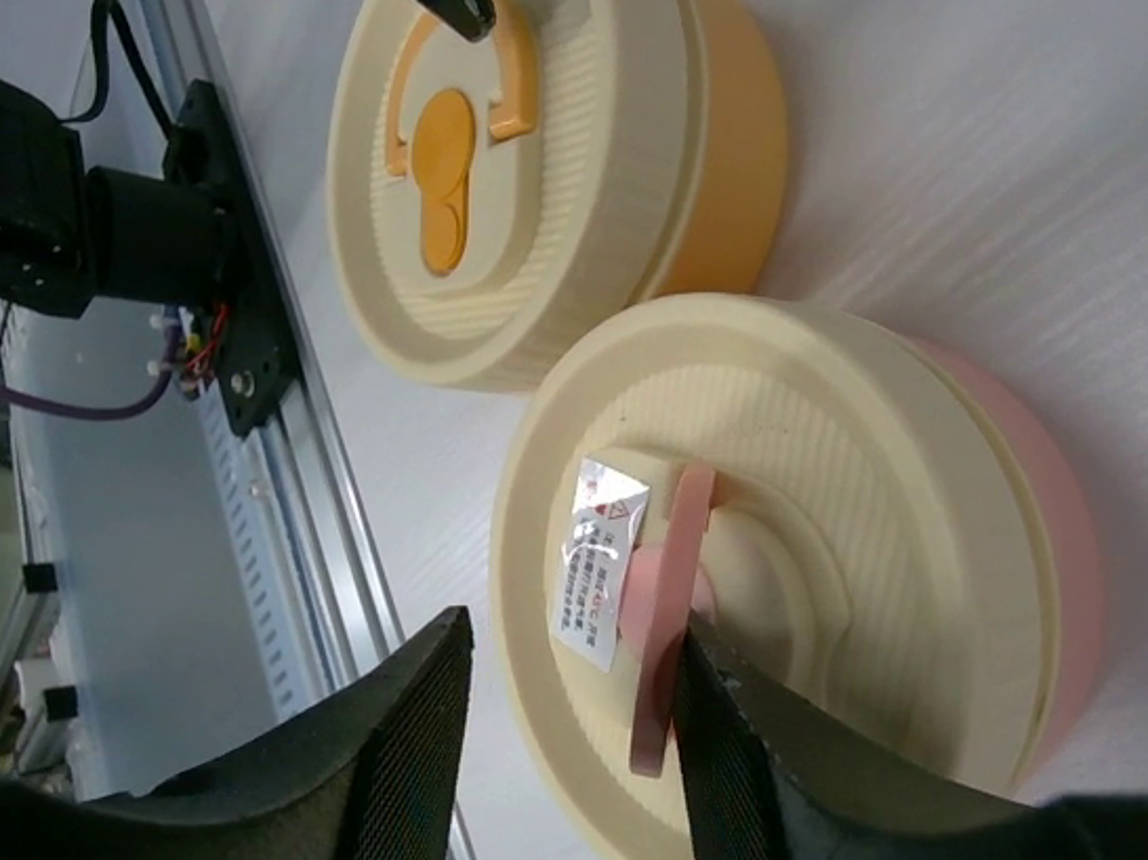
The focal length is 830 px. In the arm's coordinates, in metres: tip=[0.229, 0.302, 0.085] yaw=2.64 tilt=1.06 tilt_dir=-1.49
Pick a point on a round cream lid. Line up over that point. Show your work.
Round cream lid: pixel (509, 167)
Spot straight below the gripper: (625, 612)
Error right in the image ≈ -0.034 m
Error up in the image ≈ 0.093 m
Image right, in the arm's axes = (cos(yaw), sin(yaw)) = (cos(2.64), sin(2.64)) = (-0.877, 0.481)
Image up, in the arm's axes = (-sin(yaw), cos(yaw)) = (-0.481, -0.877)
Move = error right × image right + error up × image up = -0.034 × (-0.877, 0.481) + 0.093 × (-0.481, -0.877) = (-0.015, -0.098) m
Goal = tip + move = (0.229, 0.302) + (-0.015, -0.098) = (0.214, 0.204) m
Distance to move = √((-0.015)² + (-0.098)²) = 0.099 m
Lined up before the move (within 0.02 m)? 0.099 ≥ 0.02, so no
